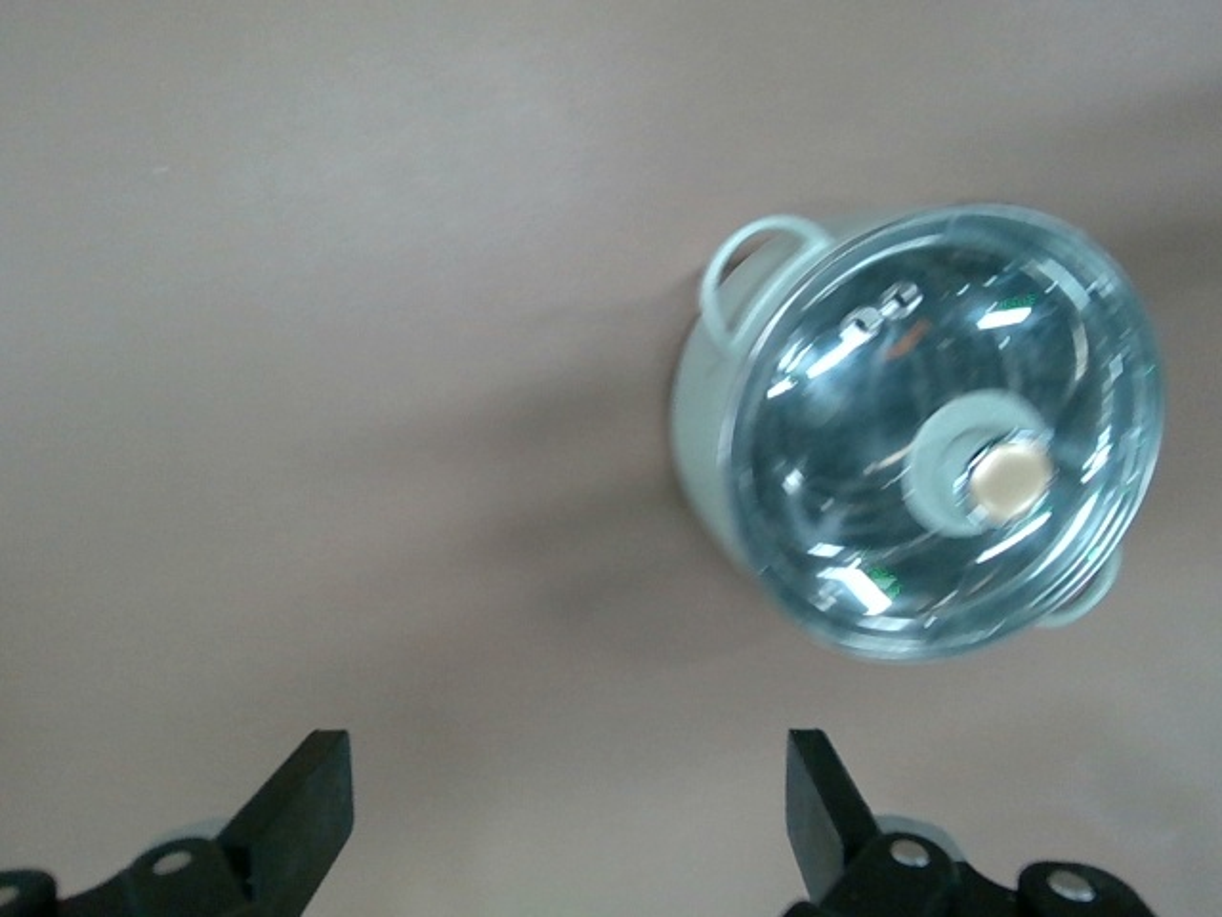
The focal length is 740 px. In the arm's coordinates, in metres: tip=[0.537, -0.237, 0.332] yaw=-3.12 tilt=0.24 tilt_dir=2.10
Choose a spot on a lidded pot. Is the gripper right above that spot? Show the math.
Lidded pot: at (713, 421)
Going straight down, the gripper lands at: (537, 412)
Gap right in the image ≈ 0.089 m
Gap up in the image ≈ 0.016 m
Image right, in the arm's axes = (cos(yaw), sin(yaw)) = (cos(-3.12), sin(-3.12)) = (-1.000, -0.022)
Image up, in the arm's axes = (-sin(yaw), cos(yaw)) = (0.022, -1.000)
Move = gap right · image right + gap up · image up = 0.089 · (-1.000, -0.022) + 0.016 · (0.022, -1.000) = (-0.089, -0.018) m
Target = tip + move = (0.537, -0.237) + (-0.089, -0.018) = (0.448, -0.255) m
Distance to move = √((-0.089)² + (-0.018)²) = 0.091 m
Lined up (within 0.02 m)? 0.091 ≥ 0.02, so no
